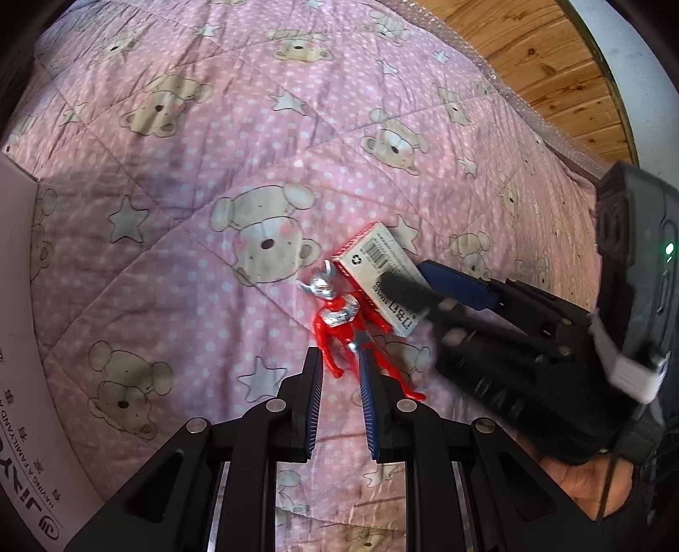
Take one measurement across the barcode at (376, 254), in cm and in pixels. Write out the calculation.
Real span: about 1.8 cm
Endpoints: (367, 242), (384, 265)
Apparent span = sqrt((384 - 367)^2 + (265 - 242)^2) = 29 px
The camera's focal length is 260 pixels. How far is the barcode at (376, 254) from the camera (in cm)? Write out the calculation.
Depth = focal length * real span / apparent span = 260 * 1.8 / 29 = 16.1 cm
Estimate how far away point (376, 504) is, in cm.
16.8
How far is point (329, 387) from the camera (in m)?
0.156
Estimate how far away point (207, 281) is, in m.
0.129
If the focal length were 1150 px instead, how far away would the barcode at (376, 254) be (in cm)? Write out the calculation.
Depth = focal length * real span / apparent span = 1150 * 1.8 / 29 = 71.4 cm
